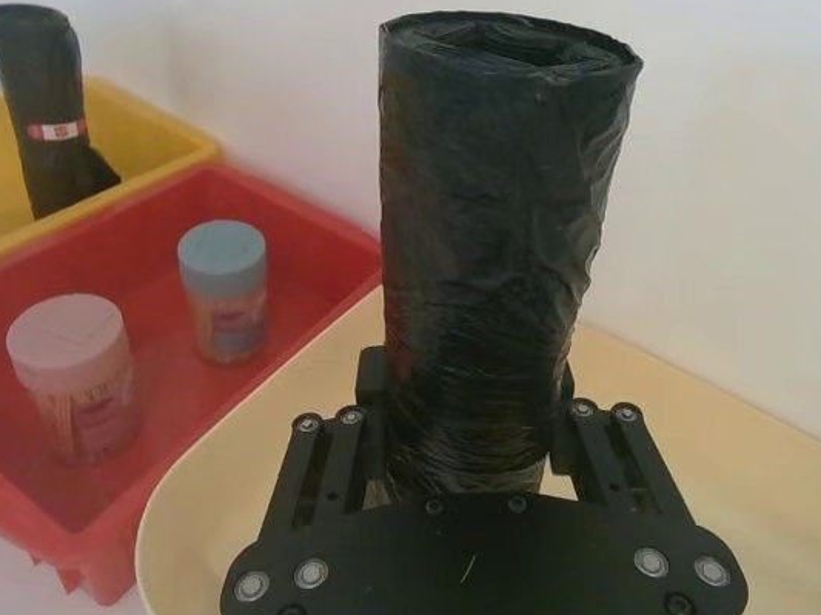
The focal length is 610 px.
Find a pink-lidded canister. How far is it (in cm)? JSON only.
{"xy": [68, 342], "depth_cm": 28.1}
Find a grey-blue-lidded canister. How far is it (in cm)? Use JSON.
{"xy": [222, 253], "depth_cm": 34.6}
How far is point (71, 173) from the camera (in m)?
0.419
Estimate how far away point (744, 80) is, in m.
0.255
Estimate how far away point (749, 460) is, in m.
0.333
